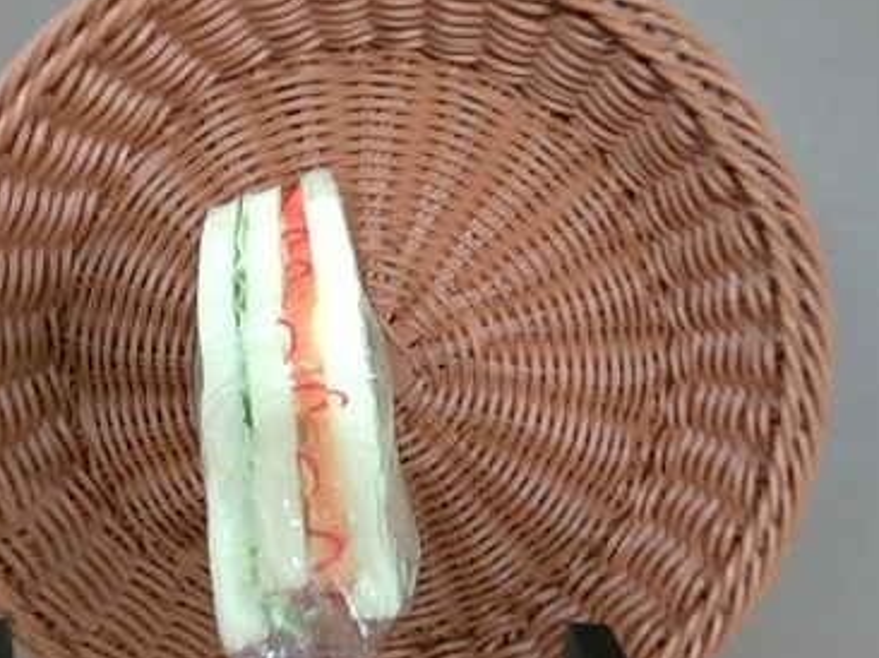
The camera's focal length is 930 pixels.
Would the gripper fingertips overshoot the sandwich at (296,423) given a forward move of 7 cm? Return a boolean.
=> false
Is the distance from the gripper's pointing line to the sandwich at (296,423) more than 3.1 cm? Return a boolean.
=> false
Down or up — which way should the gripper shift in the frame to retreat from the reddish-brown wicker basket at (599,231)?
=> down
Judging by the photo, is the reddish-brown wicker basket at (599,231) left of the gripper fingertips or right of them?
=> right
